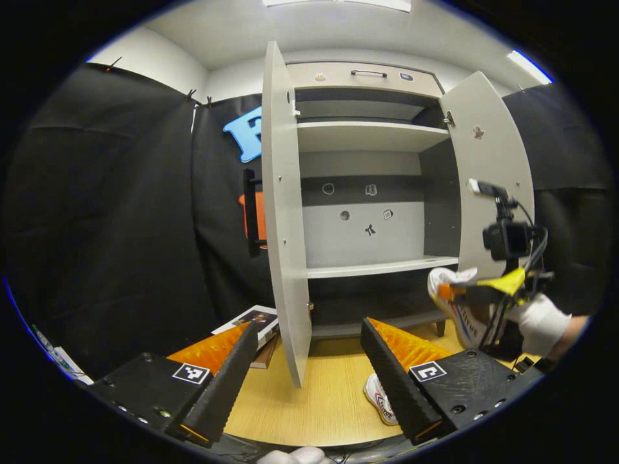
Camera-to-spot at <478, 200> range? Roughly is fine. 377 mm
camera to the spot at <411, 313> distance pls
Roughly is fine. 524 mm
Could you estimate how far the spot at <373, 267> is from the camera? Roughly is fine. 516 mm
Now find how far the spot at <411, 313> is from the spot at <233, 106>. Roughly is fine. 1333 mm
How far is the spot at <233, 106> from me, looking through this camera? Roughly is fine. 878 mm
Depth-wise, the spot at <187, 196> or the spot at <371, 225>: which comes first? the spot at <371, 225>
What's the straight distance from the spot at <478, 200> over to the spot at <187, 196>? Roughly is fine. 1096 mm
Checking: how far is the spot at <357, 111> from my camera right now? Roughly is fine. 627 mm
